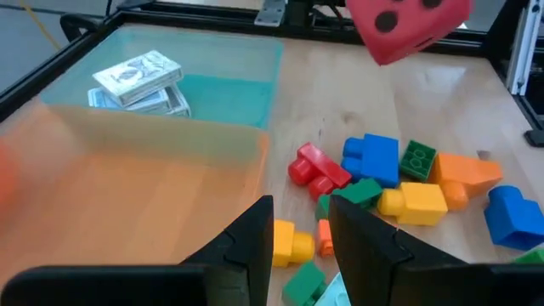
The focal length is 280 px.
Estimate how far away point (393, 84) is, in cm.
44.2
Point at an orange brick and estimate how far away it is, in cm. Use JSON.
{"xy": [325, 251], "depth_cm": 24.3}
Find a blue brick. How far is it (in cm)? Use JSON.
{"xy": [514, 218], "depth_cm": 25.1}
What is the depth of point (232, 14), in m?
0.564
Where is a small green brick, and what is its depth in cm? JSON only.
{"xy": [418, 157], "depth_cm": 31.0}
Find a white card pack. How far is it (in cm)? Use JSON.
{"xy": [131, 80], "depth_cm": 33.8}
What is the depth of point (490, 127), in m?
0.379
